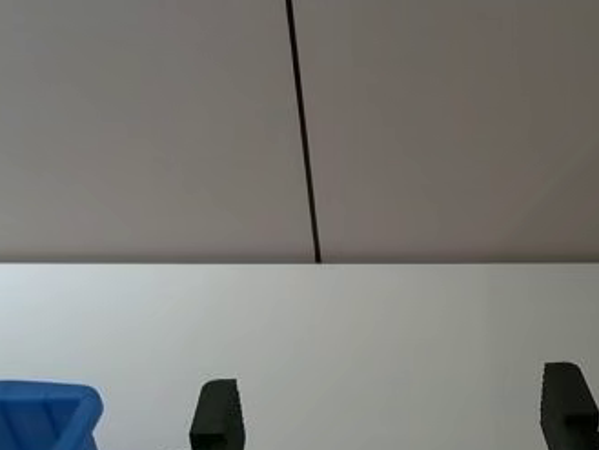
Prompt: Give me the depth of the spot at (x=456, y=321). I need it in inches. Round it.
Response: The spot at (x=456, y=321) sits about 19 in away.

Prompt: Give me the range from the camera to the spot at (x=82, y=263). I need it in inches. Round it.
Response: Looks like 25 in.

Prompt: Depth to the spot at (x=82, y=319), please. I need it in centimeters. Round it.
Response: The camera is 54 cm from the spot at (x=82, y=319).

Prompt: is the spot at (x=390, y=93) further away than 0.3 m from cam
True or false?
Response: True

